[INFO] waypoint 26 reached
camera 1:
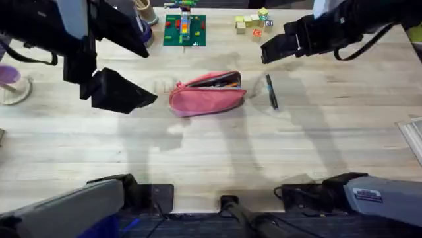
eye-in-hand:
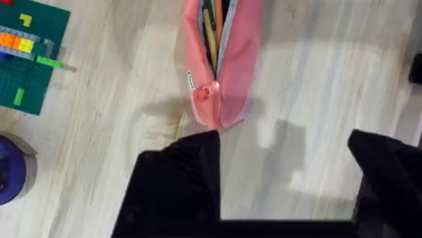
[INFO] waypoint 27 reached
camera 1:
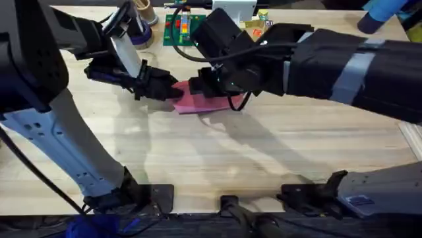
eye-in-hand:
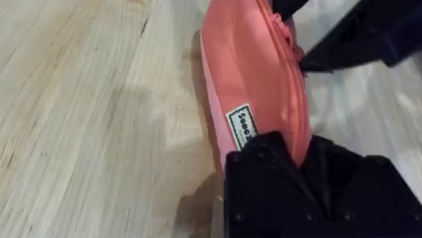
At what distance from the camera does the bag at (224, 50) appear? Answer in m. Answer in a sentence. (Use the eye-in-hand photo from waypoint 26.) The image puts the bag at (224, 50) at a depth of 0.35 m.
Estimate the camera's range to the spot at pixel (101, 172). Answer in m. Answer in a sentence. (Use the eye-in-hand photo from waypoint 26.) The estimated depth of the spot at pixel (101, 172) from the camera is 0.43 m.
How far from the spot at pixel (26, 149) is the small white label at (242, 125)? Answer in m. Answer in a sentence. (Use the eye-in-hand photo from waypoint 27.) The actual distance between the small white label at (242, 125) and the spot at pixel (26, 149) is close to 0.15 m.
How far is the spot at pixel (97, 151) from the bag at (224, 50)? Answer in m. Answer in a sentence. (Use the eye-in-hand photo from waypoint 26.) The spot at pixel (97, 151) and the bag at (224, 50) sit about 0.24 m from each other.
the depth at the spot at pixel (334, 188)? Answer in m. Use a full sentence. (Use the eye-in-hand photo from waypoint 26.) The camera's distance to the spot at pixel (334, 188) comes out to 0.43 m.
